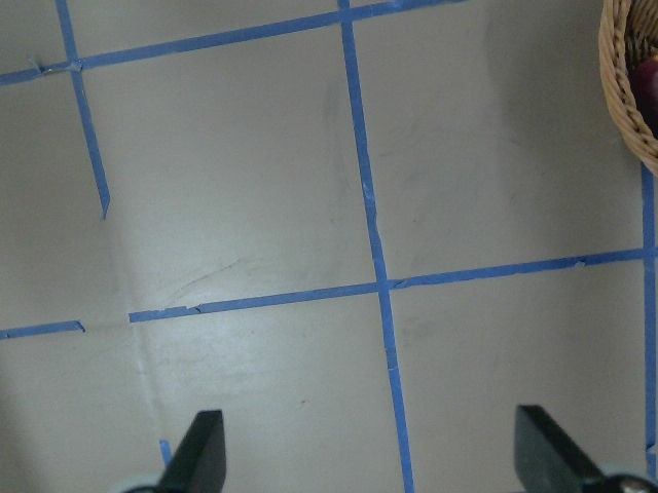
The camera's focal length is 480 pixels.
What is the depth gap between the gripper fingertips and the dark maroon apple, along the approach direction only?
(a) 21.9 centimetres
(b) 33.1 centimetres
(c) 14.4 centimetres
a
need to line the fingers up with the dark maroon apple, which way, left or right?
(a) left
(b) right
b
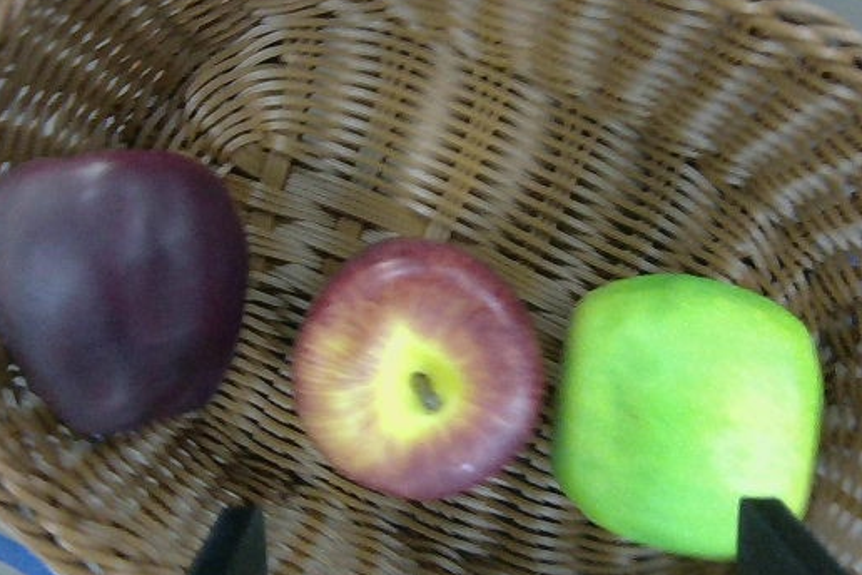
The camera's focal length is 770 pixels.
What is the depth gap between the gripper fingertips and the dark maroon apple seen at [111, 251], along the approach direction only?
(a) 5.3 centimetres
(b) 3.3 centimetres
a
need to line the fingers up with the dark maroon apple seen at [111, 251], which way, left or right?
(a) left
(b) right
a
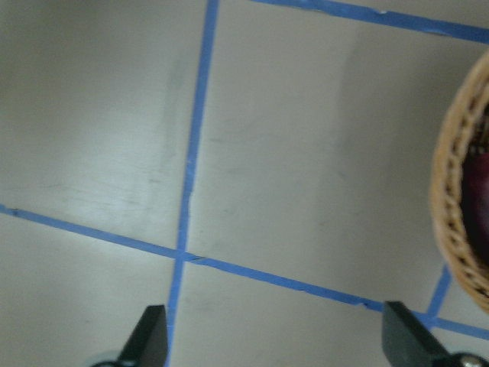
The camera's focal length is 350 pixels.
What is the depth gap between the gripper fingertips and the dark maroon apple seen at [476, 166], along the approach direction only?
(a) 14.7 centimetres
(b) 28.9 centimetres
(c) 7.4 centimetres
c
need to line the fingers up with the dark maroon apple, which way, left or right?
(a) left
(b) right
b
